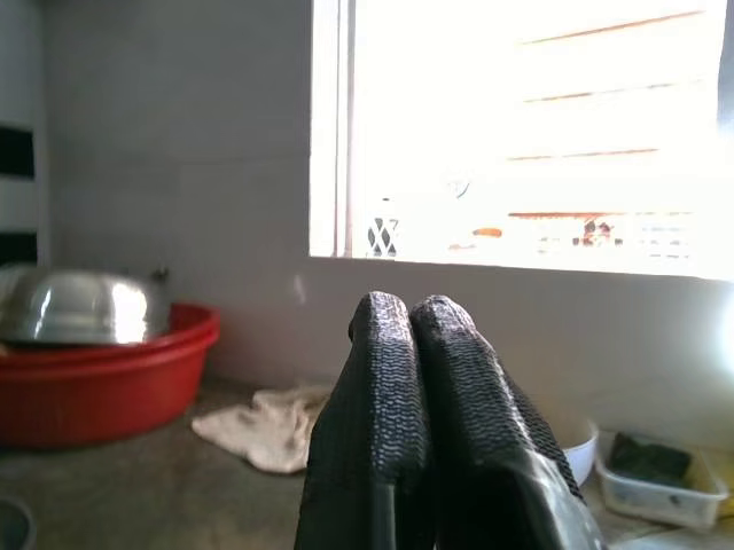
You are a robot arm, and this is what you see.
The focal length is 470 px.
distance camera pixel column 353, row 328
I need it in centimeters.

That's 8.6 centimetres.

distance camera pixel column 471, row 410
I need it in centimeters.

That's 6.1 centimetres.

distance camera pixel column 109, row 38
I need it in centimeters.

That's 79.5 centimetres.

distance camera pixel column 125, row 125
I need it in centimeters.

That's 78.9 centimetres.

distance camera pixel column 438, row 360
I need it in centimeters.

That's 7.2 centimetres.

